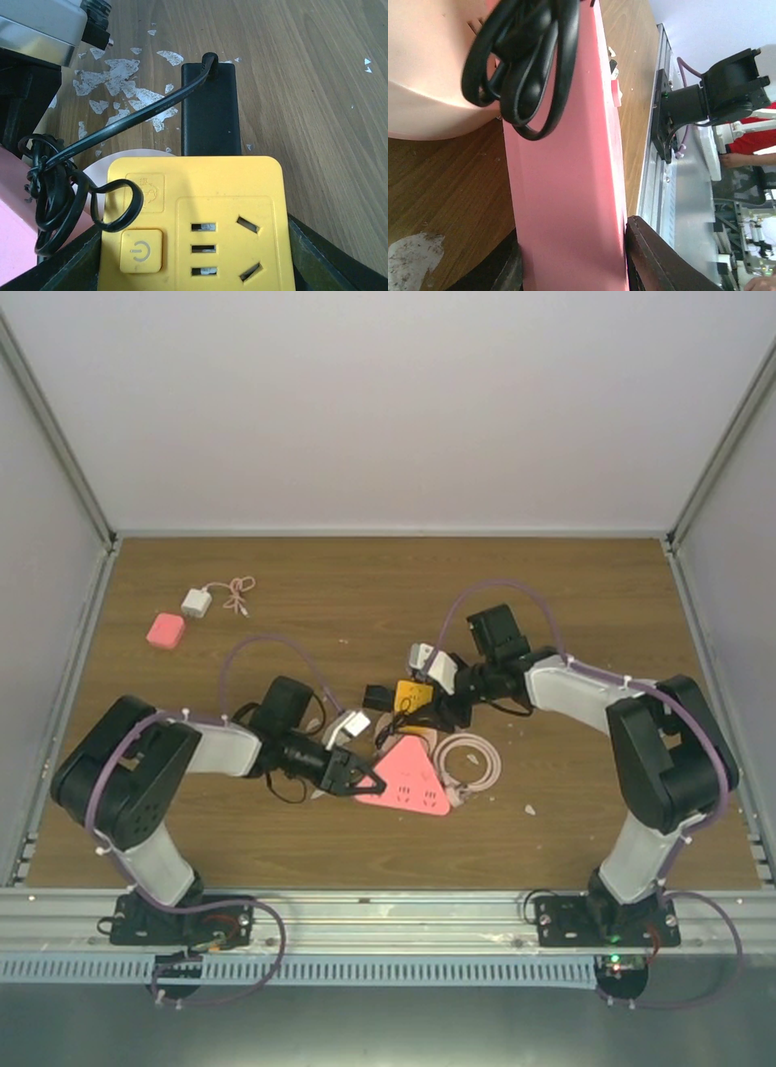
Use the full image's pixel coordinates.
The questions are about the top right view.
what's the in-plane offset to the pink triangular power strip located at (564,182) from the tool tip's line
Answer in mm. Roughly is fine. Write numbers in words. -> left five millimetres, up thirty-five millimetres
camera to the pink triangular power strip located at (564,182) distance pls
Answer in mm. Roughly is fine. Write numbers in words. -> sixty-five millimetres
